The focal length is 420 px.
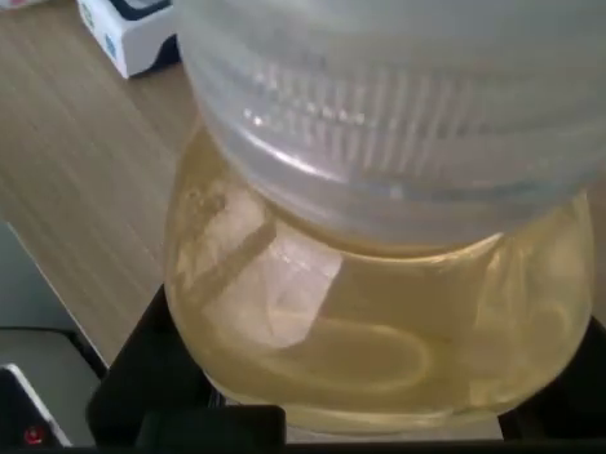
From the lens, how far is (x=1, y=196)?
32.6cm

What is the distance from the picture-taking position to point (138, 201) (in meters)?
0.344

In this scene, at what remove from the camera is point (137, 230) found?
33.3 cm

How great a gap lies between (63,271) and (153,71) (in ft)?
0.688

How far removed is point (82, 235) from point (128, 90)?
0.495ft

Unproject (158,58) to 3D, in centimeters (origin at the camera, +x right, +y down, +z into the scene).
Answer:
(-13.5, -15.8, 39.0)

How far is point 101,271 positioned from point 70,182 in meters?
0.084

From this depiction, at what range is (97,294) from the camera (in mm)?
306

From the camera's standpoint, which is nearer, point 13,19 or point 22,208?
point 22,208

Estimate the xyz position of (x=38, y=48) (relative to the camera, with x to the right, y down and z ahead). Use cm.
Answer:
(-25.3, -17.1, 39.7)

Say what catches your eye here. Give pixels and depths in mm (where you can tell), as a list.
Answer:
- scanner (133, 27): 352 mm
- bottle (385, 305)

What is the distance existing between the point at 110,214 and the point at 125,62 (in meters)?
0.143

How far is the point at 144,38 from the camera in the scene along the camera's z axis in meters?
0.363

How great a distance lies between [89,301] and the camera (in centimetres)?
30.4

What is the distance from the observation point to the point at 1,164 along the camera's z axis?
1.110ft

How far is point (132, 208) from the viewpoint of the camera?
34.1cm
